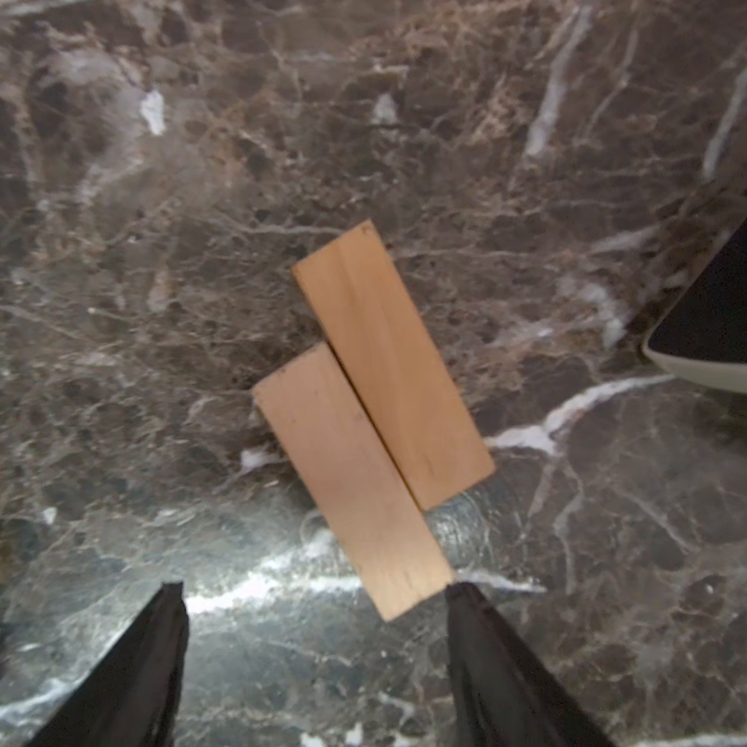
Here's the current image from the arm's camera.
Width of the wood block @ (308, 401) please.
Approx. 0.024 meters

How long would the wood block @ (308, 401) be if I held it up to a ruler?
Approx. 0.074 meters

